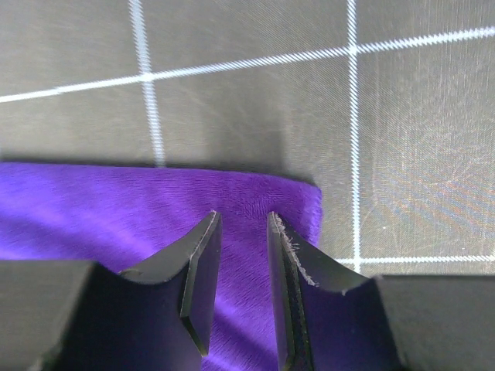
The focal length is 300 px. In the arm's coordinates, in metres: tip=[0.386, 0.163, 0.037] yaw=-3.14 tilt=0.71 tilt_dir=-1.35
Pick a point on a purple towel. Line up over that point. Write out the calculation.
Purple towel: pixel (110, 216)
Where the gripper would land: (246, 216)
Offset right in the picture ≈ -0.077 m
Offset up in the picture ≈ -0.004 m
Picture right, in the arm's axes = (cos(yaw), sin(yaw)) = (cos(-3.14), sin(-3.14)) = (-1.000, -0.002)
Picture up, in the arm's axes = (-sin(yaw), cos(yaw)) = (0.002, -1.000)
Move = offset right × picture right + offset up × picture up = -0.077 × (-1.000, -0.002) + (-0.004) × (0.002, -1.000) = (0.077, 0.004) m
Target = tip + move = (0.386, 0.163) + (0.077, 0.004) = (0.463, 0.167) m
Distance to move = √(0.077² + 0.004²) = 0.077 m
Lined up already (within 0.02 m)? 0.077 ≥ 0.02, so no
